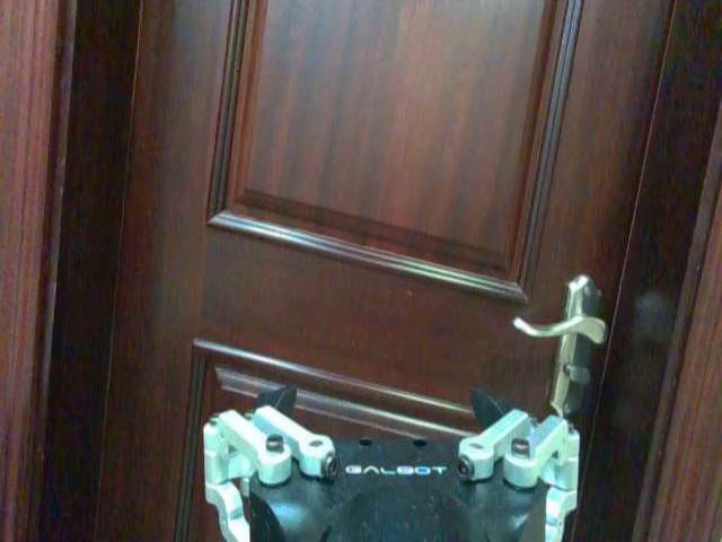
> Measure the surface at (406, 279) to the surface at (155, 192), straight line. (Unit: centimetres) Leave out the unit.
35.4
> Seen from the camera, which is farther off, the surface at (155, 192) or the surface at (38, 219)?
surface at (155, 192)
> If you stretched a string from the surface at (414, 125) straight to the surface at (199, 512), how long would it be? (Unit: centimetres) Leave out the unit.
51.2
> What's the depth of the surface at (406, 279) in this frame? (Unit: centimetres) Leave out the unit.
50.0
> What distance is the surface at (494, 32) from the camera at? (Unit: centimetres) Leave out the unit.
47.7
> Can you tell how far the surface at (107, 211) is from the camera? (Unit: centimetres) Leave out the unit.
46.8
